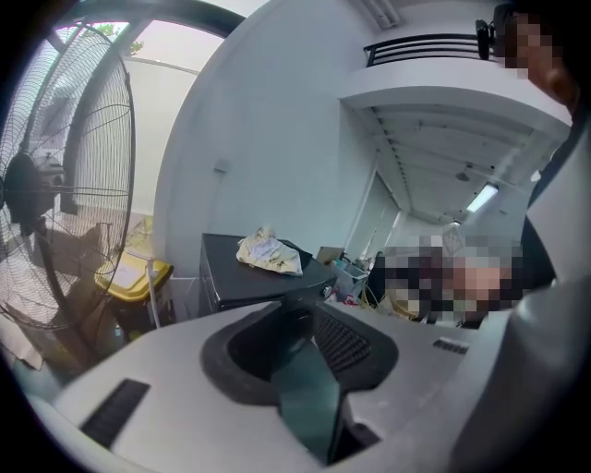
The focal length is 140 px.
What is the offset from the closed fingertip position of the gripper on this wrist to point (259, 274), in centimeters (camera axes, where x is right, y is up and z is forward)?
(-14.9, -10.1, 39.3)

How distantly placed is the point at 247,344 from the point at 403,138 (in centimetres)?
273.2

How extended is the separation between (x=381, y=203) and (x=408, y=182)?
3.097 feet

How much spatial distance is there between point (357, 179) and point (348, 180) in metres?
0.256

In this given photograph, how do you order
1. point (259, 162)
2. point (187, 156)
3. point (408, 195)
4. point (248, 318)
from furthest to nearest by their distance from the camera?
point (408, 195)
point (259, 162)
point (187, 156)
point (248, 318)

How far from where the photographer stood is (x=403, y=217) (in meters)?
4.723

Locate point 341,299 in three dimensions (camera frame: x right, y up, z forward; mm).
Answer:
(571, -838, 1623)

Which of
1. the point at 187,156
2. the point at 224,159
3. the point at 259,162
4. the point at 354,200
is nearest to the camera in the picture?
the point at 187,156

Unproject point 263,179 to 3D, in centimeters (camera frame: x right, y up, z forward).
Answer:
(-25.2, 42.0, 101.6)

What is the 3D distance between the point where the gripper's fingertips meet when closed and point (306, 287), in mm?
450

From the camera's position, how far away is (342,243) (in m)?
2.185

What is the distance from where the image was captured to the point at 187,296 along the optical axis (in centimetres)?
74.6

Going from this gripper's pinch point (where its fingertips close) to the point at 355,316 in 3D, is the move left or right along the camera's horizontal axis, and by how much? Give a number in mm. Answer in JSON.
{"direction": "right", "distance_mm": 31}

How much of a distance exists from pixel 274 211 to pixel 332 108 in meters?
1.226

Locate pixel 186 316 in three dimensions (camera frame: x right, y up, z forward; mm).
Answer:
(-815, -611, 776)

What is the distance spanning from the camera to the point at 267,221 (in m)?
1.171

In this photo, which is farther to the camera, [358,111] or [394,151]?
[394,151]

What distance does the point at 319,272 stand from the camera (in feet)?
2.305

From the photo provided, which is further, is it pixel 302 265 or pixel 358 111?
pixel 358 111

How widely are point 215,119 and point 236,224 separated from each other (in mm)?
747

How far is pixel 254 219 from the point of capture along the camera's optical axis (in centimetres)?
109.1

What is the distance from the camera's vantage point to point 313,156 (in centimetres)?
121.2

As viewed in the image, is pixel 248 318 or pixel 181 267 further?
pixel 181 267

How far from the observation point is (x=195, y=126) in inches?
23.57

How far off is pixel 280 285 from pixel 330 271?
1.193 feet

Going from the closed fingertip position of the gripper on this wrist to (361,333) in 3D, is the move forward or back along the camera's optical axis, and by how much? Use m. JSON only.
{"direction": "back", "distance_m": 0.046}

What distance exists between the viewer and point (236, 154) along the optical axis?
829mm
